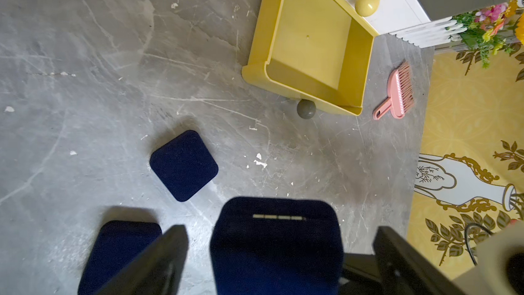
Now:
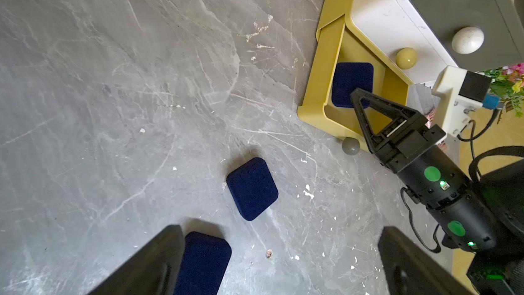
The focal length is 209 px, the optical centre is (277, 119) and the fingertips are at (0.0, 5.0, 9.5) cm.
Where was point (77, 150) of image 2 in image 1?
out of view
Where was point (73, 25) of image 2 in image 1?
out of view
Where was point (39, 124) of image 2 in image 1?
out of view
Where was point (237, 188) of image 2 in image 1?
[163, 167]
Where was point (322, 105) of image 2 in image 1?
[264, 63]
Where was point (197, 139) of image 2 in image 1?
[102, 115]
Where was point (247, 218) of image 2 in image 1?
[180, 198]
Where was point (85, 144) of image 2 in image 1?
out of view
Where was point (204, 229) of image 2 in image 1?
[128, 215]
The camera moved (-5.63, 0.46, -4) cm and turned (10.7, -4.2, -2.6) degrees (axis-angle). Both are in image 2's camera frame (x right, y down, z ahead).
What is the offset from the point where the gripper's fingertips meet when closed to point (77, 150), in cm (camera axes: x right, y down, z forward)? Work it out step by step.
In image 1: out of view, so can't triangulate
Depth ≈ 18.9 cm
Right of the camera ≈ -18.2 cm
Down from the camera ≈ 2.6 cm
Offset = (right, down, depth) − fingertips = (-18.2, 2.6, 18.9) − (0.0, 5.0, 9.5) = (-18.2, -2.4, 9.4) cm
Between the fingers? no
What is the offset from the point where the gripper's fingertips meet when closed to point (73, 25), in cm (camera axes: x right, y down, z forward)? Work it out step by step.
In image 1: out of view, so can't triangulate
Depth ≈ 19.3 cm
Right of the camera ≈ -19.0 cm
Down from the camera ≈ -8.2 cm
Offset = (right, down, depth) − fingertips = (-19.0, -8.2, 19.3) − (0.0, 5.0, 9.5) = (-19.0, -13.2, 9.8) cm
Between the fingers? no
